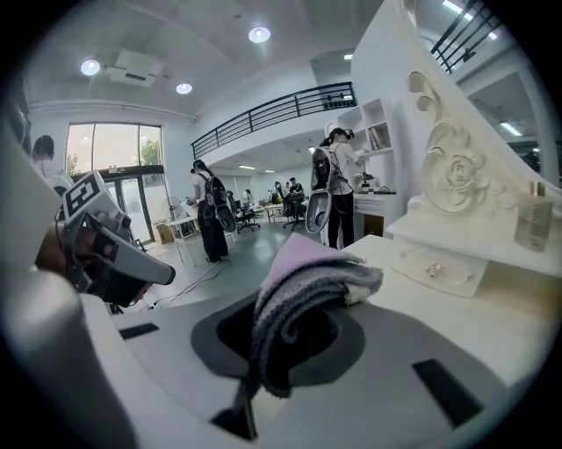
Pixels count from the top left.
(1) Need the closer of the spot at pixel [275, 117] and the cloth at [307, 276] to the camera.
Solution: The cloth at [307, 276].
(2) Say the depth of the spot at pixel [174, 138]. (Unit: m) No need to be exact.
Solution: About 3.7 meters.
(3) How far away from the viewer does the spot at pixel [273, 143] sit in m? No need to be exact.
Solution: About 3.5 meters.
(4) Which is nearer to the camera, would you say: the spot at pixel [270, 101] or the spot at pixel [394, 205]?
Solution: The spot at pixel [394, 205].
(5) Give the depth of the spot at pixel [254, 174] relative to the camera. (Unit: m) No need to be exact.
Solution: About 5.3 meters.
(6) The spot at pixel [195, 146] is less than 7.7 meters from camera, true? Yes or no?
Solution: Yes.
